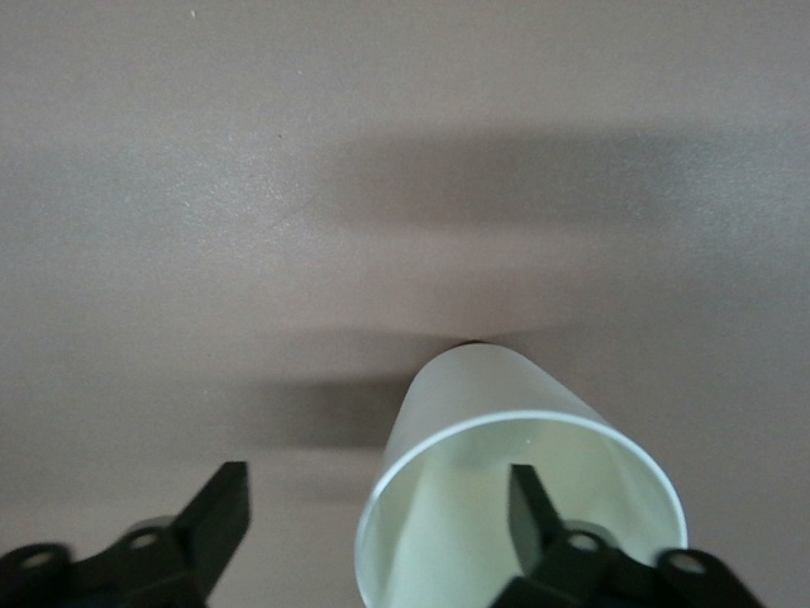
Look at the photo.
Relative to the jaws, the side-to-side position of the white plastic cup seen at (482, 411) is 1.1 in right.
